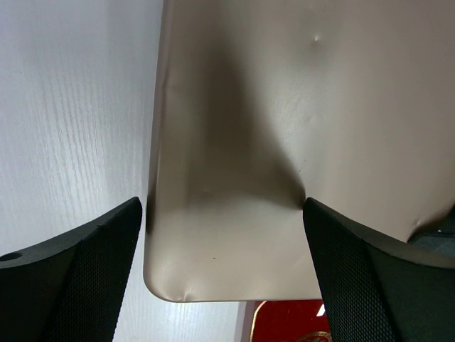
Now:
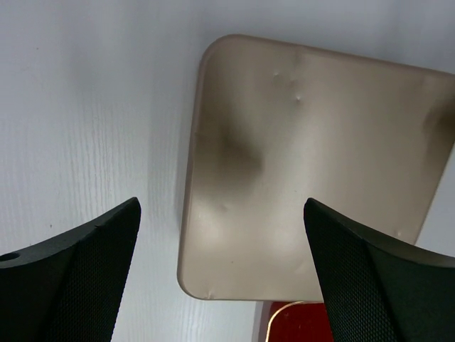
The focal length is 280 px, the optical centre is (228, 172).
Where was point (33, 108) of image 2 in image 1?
out of view
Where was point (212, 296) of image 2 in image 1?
[188, 298]
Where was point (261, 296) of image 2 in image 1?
[249, 296]
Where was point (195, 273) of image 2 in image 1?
[167, 273]
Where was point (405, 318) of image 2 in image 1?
on the gripper
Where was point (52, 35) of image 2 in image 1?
out of view
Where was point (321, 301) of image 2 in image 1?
[319, 297]
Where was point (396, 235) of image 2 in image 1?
[413, 224]
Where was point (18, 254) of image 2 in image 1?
on the gripper
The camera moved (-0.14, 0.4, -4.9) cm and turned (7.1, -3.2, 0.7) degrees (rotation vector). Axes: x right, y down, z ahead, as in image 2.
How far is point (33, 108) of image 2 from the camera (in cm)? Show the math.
Match in image 1: out of view, so can't triangulate
Depth ~ 21.4 cm
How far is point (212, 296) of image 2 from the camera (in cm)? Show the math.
Match in image 1: (188, 298)
Lens distortion: small
Corrected for the turn = (188, 298) rotated by (-7.1, 3.2, -0.7) degrees = (204, 342)
Shift in y = 342 - 296 = 46 px
Pixels from centre = 342 - 172 = 170 px
Depth = (focal length * move down - pixels from centre * move ahead) / shift = (280 * 0.4 - 170 * (-4.9)) / 46 = (112 - (-833)) / 46 = 945 / 46 = 20.5 cm
